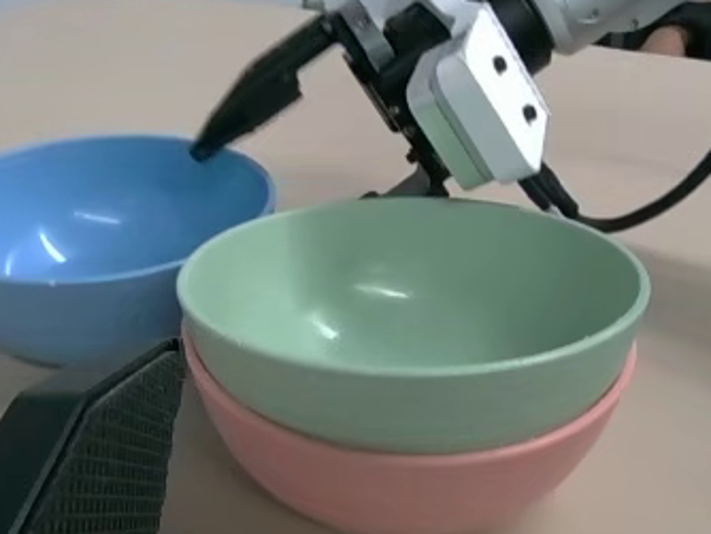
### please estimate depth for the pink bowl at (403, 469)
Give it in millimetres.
198 mm.

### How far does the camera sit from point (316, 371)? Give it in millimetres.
193 mm.

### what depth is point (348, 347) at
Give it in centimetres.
29.7 cm.

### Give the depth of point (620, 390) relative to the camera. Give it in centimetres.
22.1 cm.

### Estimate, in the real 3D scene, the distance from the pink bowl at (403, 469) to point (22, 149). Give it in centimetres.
22.8 cm.

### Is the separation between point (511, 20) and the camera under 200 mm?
No.

